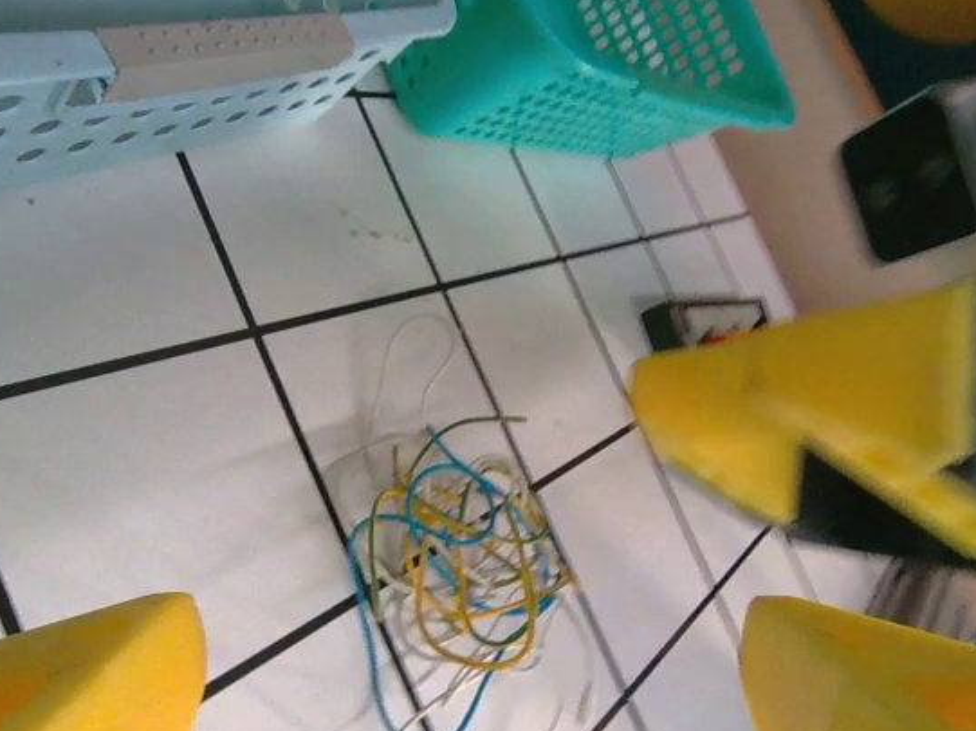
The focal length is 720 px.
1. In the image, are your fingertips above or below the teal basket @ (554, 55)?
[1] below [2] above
1
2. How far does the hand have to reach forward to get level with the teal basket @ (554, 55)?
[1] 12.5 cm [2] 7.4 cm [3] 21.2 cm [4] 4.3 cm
3
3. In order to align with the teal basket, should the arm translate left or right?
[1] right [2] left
1
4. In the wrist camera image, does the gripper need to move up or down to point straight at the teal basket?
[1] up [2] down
1
